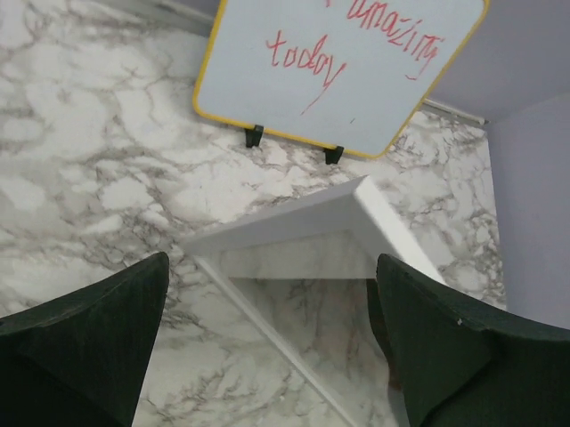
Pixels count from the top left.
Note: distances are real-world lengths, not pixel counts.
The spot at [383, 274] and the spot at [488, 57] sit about 0.689 metres from each other.
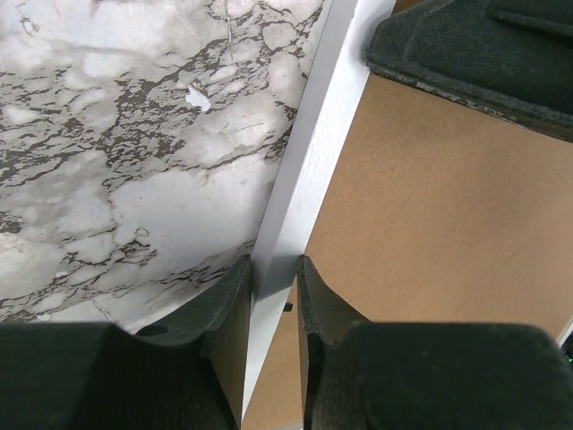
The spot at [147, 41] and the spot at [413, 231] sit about 0.148 metres from each other.
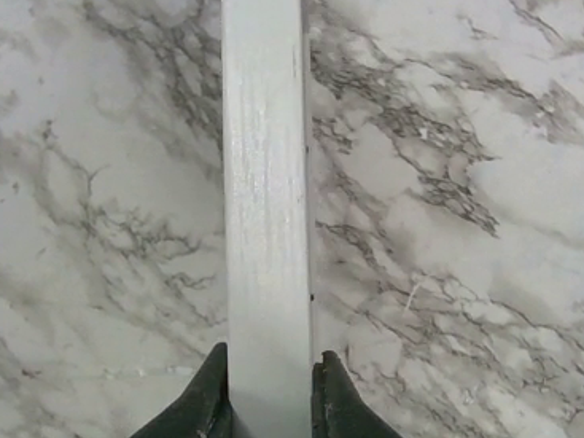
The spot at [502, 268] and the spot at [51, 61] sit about 0.369 metres from each other.
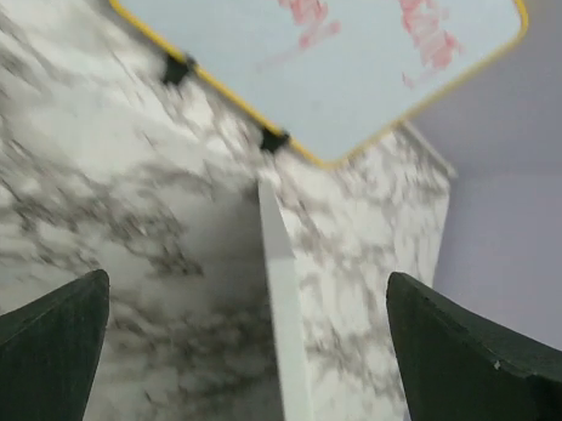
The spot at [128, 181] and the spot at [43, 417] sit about 0.366 metres from each other.
